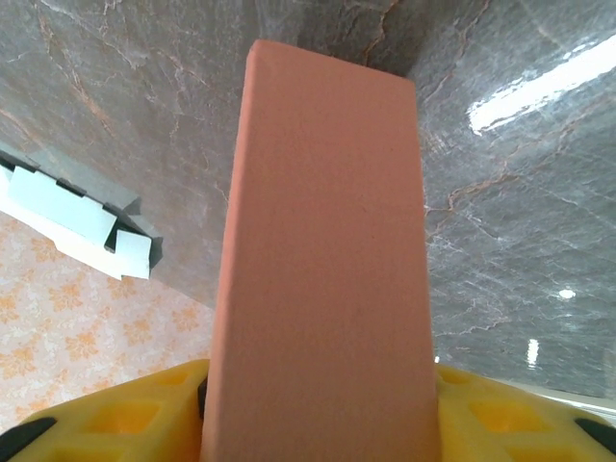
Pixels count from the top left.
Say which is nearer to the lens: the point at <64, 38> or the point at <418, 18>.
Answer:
point at <418, 18>
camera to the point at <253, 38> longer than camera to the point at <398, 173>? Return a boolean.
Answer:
True
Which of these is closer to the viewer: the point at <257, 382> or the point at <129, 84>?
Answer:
point at <257, 382>
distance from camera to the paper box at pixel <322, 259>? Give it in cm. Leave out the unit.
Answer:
7.0
